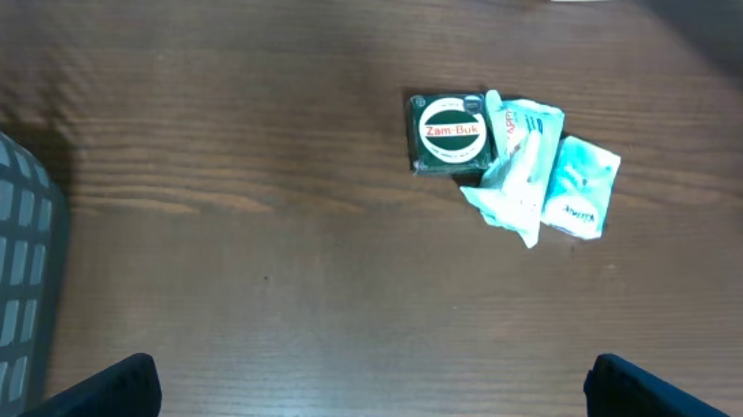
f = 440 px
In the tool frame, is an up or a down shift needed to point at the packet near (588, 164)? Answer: Down.
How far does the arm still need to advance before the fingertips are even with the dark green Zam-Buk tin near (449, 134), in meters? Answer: 0.286 m.
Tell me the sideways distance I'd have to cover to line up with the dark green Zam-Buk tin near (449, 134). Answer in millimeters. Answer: Right 66 mm.
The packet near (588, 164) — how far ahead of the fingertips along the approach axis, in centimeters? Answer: 27.9 cm.
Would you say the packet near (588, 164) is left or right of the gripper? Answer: Right.
